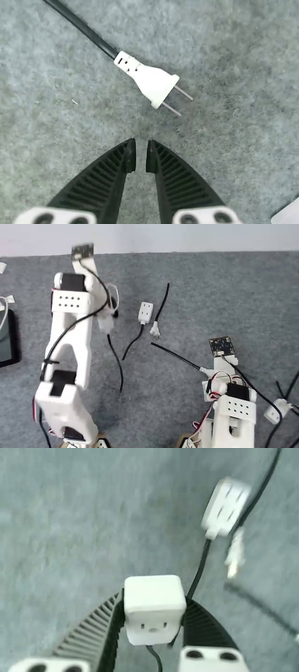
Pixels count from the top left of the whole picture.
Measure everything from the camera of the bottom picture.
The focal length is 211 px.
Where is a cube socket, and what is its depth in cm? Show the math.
Position in the image: (153, 608)
Edges: (124, 612), (185, 609)
Size in pixels = sqrt((185 - 124)^2 + (612 - 609)^2) = 61 px
Physical size ≈ 3.1 cm
Distance from the camera = focal length * physical size / size in pixels = 211 * 3.1 / 61 = 10.7 cm
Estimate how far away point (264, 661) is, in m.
0.256
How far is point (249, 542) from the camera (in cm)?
22.4
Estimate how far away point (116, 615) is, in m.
0.100
